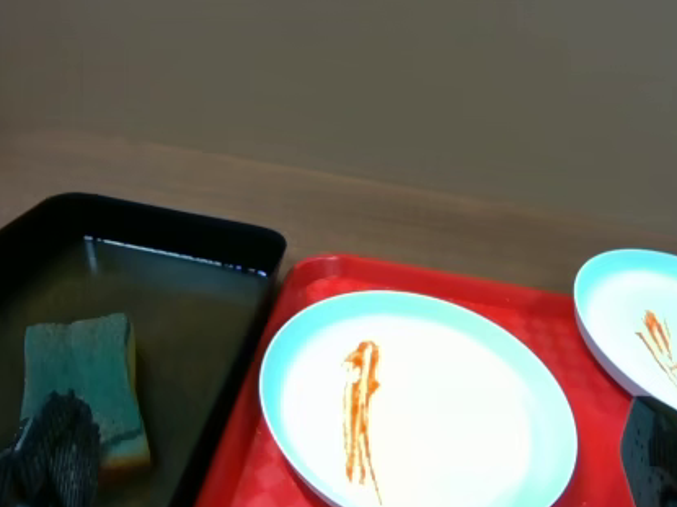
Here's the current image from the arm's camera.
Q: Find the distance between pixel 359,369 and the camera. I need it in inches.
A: It's about 13.3 in away.
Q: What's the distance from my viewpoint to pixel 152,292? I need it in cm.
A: It's roughly 37.8 cm from the lens.
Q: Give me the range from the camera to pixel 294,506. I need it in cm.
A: The depth is 26.0 cm.
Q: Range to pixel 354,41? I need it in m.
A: 0.540 m, roughly.
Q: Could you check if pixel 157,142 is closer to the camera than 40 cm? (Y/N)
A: N.
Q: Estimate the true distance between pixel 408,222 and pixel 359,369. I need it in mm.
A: My estimate is 234 mm.
